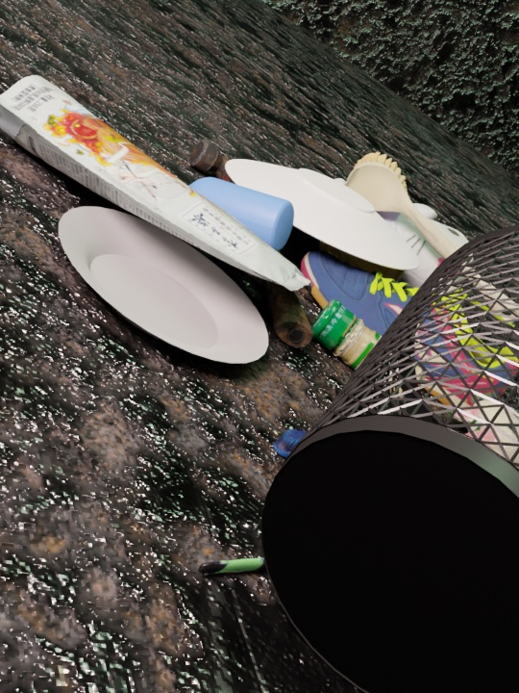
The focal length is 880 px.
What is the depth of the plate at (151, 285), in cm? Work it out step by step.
Edge pixels: (61, 217), (265, 354)
True size ≈ 18.1 cm
Apparent size = √((265 − 61)² + (354 − 217)²) = 246 px
Distance from the camera = focal length × true size ÷ apparent size = 880 × 18.1 ÷ 246 = 64.7 cm
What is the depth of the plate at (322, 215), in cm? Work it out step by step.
Edge pixels: (228, 160), (417, 266)
True size ≈ 23.0 cm
Apparent size = √((417 − 228)² + (266 − 160)²) = 217 px
Distance from the camera = focal length × true size ÷ apparent size = 880 × 23.0 ÷ 217 = 93.3 cm
